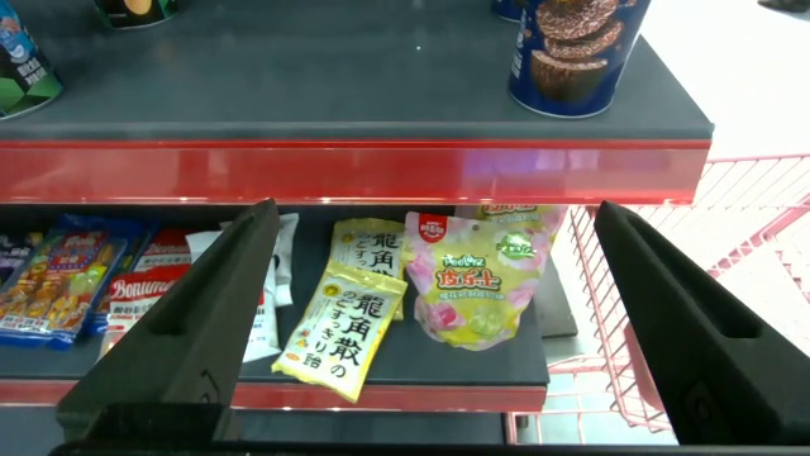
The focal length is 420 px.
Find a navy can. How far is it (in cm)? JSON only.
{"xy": [577, 33], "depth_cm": 21.1}
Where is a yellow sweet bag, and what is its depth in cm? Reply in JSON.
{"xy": [338, 333], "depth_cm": 59.4}
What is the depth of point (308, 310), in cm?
63.0
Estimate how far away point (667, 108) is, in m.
0.26
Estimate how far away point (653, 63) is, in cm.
28.8
